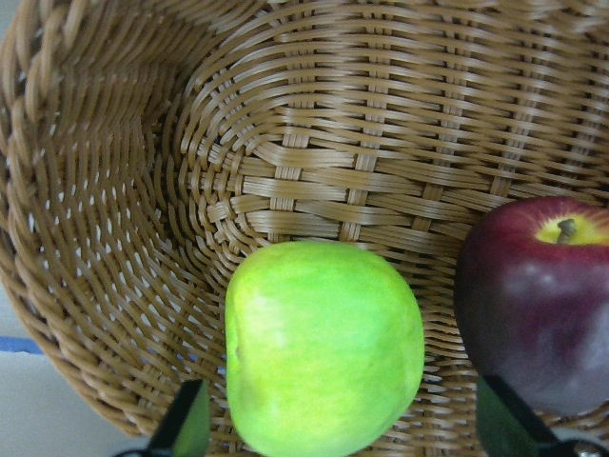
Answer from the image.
The lateral shift required before the jaws line up with the wicker basket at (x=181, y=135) is 6.7 centimeters left.
In the eye-in-hand camera, the up/down gap between the gripper's aim and the wicker basket is 9.5 centimeters up.
The forward offset of the wicker basket from the gripper's fingertips along the tool axis is 4.1 centimeters.
Along the gripper's own axes, the apple at (x=326, y=345) is offset from the fingertips by 0.5 centimeters left, 1.9 centimeters up and 0.5 centimeters back.
